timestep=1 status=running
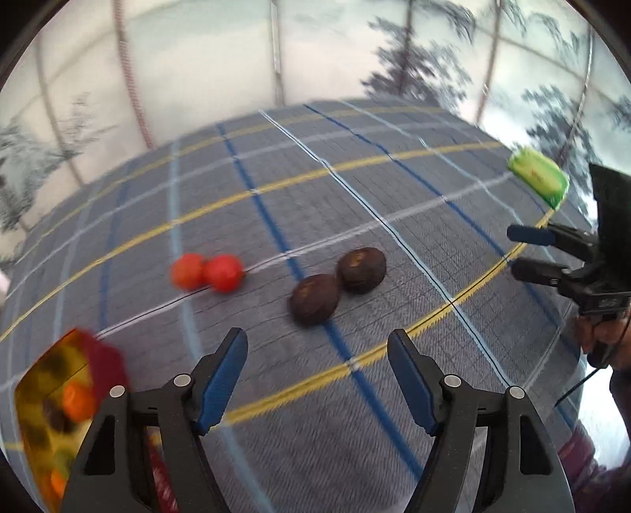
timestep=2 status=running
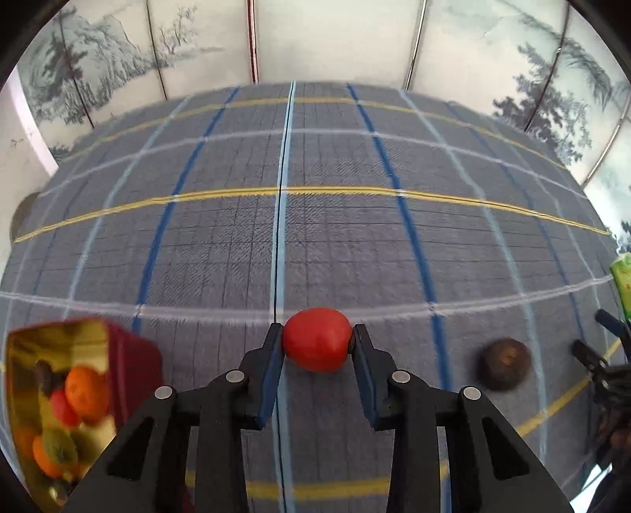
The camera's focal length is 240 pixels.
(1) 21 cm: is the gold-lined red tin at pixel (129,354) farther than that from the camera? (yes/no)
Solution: no
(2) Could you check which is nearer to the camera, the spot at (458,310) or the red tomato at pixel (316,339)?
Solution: Of the spot at (458,310) and the red tomato at pixel (316,339), the lower depth value goes to the red tomato at pixel (316,339).
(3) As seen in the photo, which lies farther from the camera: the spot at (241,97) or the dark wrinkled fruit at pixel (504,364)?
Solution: Of the spot at (241,97) and the dark wrinkled fruit at pixel (504,364), the camera is farther from the spot at (241,97).
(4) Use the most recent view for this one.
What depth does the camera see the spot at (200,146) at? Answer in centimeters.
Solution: In camera coordinates, the spot at (200,146) has a depth of 24.0 cm.
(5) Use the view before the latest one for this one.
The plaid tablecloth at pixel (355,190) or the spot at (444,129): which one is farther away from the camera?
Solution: Between the plaid tablecloth at pixel (355,190) and the spot at (444,129), the one lying at greater depth is the spot at (444,129).
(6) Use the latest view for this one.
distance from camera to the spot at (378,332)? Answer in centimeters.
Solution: The camera is separated from the spot at (378,332) by 14.3 cm.
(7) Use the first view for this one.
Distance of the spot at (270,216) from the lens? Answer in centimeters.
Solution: Measured from the camera, the spot at (270,216) is 25.2 cm away.
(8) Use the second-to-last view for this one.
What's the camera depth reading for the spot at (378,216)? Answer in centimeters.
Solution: The camera is separated from the spot at (378,216) by 25.1 cm.
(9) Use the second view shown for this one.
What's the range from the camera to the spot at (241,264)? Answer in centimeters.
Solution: Seen from the camera, the spot at (241,264) lies at a depth of 16.3 cm.
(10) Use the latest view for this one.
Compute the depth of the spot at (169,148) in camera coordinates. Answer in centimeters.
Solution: The estimated depth of the spot at (169,148) from the camera is 24.3 cm.
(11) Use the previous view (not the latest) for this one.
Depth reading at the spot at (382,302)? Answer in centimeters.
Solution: The estimated depth of the spot at (382,302) from the camera is 19.1 cm.
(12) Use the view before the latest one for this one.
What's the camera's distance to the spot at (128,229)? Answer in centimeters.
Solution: The spot at (128,229) has a depth from the camera of 25.2 cm.
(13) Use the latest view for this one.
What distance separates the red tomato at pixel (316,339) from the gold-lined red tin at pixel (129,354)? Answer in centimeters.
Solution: Measured in 3D, the distance from the red tomato at pixel (316,339) to the gold-lined red tin at pixel (129,354) is 10.0 cm.
